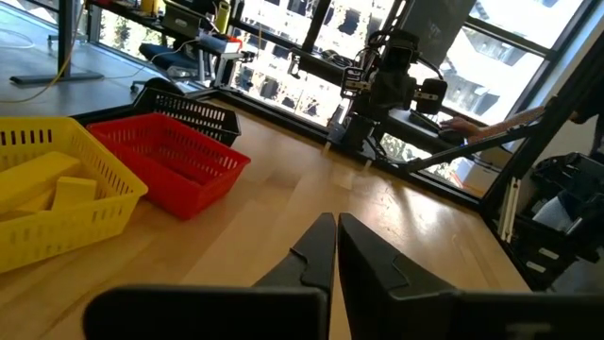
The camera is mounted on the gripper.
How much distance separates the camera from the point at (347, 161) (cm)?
73.5 centimetres

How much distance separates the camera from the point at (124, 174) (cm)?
29.7 centimetres

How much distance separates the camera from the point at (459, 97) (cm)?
344.0 centimetres

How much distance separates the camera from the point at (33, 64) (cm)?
269.8 centimetres

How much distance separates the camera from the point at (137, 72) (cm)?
342.4 centimetres

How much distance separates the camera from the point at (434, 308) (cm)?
3.8 centimetres

